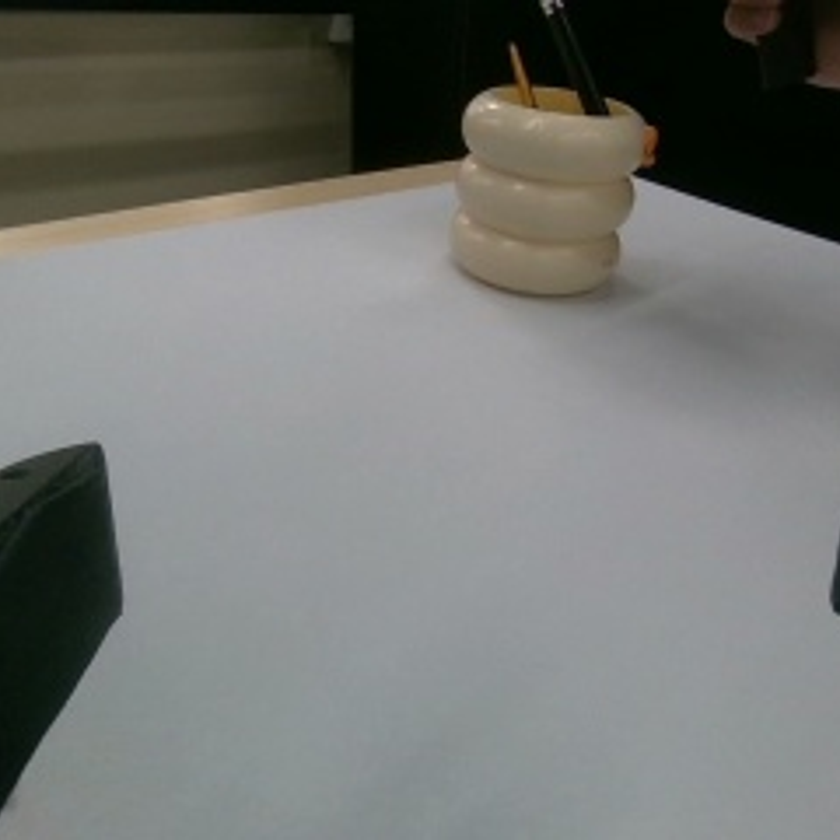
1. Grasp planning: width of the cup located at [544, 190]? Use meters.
Close to 0.096 m.
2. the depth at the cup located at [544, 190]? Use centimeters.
40.0 cm from the camera.
